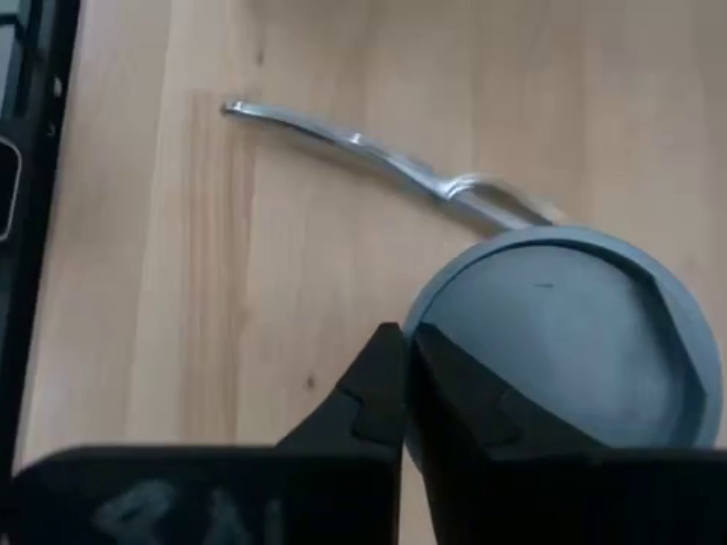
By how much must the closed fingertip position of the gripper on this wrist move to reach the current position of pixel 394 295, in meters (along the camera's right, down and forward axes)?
(0.003, -0.009, 0.086)

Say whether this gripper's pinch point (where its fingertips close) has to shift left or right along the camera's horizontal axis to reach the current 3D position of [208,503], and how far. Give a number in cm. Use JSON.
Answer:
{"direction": "left", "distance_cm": 2.0}

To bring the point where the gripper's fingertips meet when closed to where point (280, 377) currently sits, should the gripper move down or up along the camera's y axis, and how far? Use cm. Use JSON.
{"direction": "down", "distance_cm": 2.3}

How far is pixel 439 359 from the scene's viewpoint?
0.09 m

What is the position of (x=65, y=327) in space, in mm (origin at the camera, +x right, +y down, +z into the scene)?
(-123, 23, 202)

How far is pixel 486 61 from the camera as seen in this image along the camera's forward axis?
0.689 feet

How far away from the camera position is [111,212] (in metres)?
0.21

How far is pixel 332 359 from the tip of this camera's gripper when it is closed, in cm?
8.7

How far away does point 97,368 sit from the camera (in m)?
0.20

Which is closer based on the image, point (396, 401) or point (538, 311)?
point (396, 401)

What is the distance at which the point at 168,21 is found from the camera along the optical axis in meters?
0.22

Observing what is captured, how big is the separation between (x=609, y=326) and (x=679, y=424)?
0.078ft

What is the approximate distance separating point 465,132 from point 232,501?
0.19 metres

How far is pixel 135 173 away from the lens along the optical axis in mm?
212

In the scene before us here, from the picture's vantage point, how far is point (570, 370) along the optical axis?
0.10 metres

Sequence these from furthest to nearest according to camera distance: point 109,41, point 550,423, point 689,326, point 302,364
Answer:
point 109,41
point 302,364
point 689,326
point 550,423

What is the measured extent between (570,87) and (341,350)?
5.68 inches

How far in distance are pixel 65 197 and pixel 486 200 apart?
0.18m

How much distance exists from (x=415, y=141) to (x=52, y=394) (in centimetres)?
18.1

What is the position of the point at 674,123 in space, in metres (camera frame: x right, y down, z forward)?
(0.127, -0.061, 0.200)

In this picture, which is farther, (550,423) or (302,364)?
(302,364)

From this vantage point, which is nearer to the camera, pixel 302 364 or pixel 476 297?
pixel 476 297

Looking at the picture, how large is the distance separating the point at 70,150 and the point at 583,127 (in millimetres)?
221

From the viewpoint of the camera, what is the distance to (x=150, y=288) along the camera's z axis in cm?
20.2

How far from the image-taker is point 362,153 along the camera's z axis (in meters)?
0.19

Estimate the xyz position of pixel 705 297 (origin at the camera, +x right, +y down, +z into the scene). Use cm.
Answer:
(13.0, 1.0, 18.8)

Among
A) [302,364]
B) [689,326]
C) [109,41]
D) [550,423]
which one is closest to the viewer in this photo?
[550,423]
